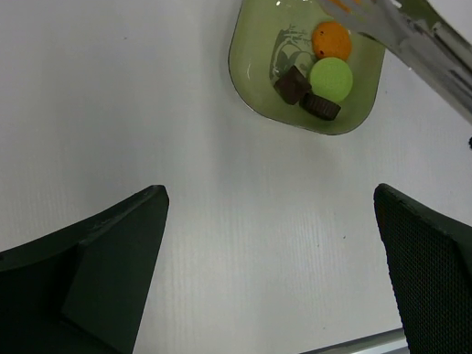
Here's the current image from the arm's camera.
Horizontally in the frame, is the hand to the right or left of the orange round?

Left

In the image, does the gripper appear to the left of the round green cookie?

Yes

Which direction on screen, down or up, brings the round green cookie to the light green plate @ (x=280, y=15)?

Up

Relative to the orange round @ (x=330, y=39), how far left/right, up/down and forward/back is the light green plate @ (x=280, y=15), using the camera's directions?

Left: 48 millimetres, up: 20 millimetres, back: 9 millimetres

